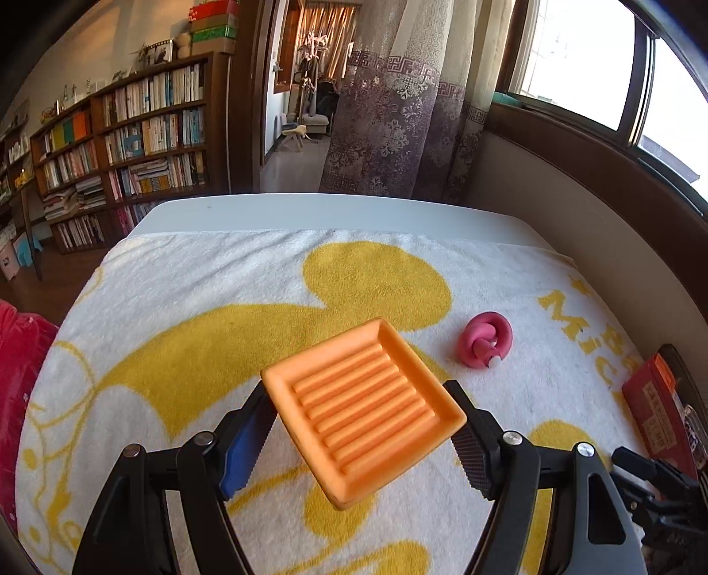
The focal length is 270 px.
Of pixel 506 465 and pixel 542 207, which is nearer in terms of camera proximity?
pixel 506 465

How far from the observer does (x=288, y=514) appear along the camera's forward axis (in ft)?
0.386

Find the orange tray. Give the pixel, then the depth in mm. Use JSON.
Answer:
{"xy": [363, 412], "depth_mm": 85}

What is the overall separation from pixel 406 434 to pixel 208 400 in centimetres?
14.4

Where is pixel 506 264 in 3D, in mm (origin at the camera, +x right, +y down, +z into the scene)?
(212, -67, 344)

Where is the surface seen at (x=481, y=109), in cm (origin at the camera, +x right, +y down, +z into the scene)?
(37.7, -61.5, 59.6)

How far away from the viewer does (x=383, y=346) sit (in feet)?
0.335

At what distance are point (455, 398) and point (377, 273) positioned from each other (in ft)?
0.669

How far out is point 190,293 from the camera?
0.734 feet

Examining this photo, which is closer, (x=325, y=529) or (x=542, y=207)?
(x=325, y=529)

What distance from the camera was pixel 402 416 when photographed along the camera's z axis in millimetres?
84

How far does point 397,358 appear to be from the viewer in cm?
9.8

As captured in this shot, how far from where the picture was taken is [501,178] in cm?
64.2

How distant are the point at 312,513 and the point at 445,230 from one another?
0.396 meters

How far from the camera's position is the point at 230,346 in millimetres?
193

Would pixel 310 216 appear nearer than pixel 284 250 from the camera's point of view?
No

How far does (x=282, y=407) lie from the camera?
80 millimetres

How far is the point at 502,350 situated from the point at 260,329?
196 millimetres
